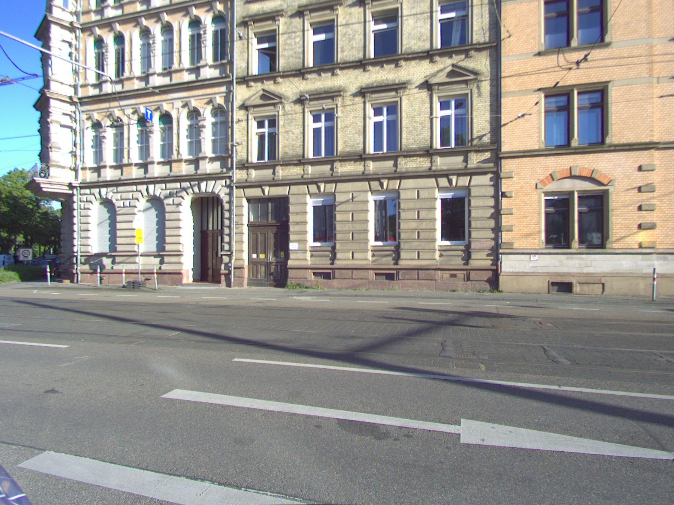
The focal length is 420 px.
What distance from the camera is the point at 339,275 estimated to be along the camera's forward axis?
17.3 meters

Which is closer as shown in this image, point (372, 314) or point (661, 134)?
point (372, 314)

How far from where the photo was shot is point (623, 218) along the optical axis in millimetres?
14690

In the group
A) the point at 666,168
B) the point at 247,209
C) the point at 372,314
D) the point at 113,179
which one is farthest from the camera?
the point at 113,179

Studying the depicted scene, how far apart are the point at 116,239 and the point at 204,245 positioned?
4.31m

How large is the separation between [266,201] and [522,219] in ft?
37.4

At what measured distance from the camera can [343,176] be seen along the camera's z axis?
56.2 feet

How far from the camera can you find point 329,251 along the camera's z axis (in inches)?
691

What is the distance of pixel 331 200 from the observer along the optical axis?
58.0 ft

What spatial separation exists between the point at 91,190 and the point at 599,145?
2213 cm

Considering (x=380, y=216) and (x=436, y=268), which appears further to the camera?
(x=380, y=216)

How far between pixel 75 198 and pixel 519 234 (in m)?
20.7

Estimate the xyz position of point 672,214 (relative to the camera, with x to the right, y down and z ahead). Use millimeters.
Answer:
(11057, -1224, 14458)

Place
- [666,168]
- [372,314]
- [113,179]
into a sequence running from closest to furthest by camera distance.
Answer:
[372,314]
[666,168]
[113,179]

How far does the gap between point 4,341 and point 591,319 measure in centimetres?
1183

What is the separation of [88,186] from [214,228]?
6838mm

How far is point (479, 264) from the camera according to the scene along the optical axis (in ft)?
52.2

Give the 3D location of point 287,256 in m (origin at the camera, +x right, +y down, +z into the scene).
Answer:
(-2.19, 0.19, 18.20)

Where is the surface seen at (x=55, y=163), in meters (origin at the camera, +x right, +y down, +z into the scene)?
(-14.06, -4.32, 20.32)

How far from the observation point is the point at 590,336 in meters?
7.74

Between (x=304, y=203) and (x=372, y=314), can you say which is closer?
(x=372, y=314)

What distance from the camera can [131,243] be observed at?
1998 centimetres

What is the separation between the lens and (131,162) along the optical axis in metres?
20.1
